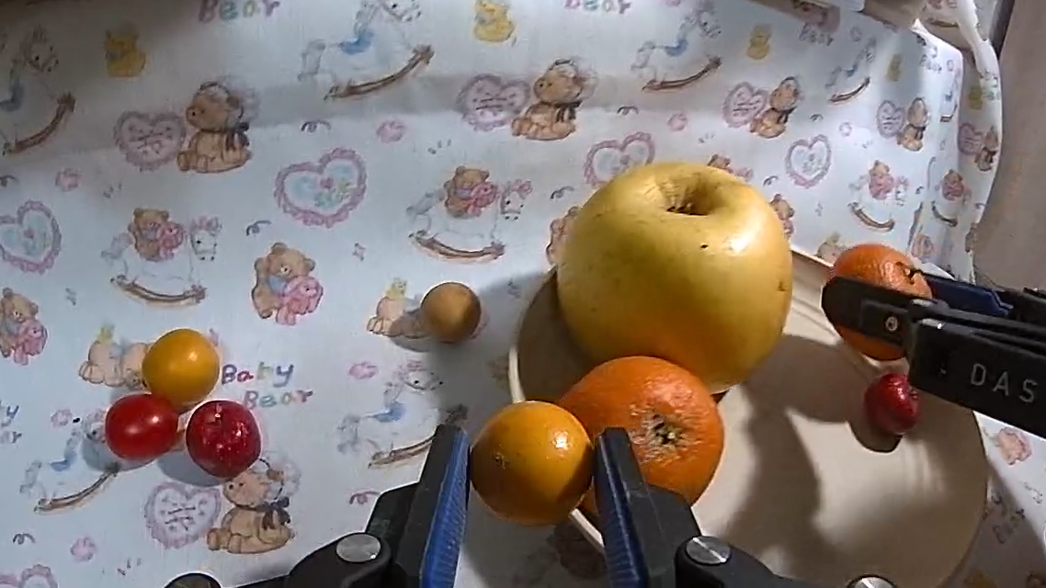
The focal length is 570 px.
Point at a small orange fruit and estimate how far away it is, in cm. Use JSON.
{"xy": [529, 464], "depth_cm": 11.0}
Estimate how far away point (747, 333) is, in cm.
16.8
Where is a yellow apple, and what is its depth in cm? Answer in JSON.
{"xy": [677, 261], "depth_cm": 16.2}
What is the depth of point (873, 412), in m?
0.195
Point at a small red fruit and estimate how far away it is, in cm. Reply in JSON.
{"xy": [223, 439], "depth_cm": 15.7}
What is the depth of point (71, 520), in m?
0.136
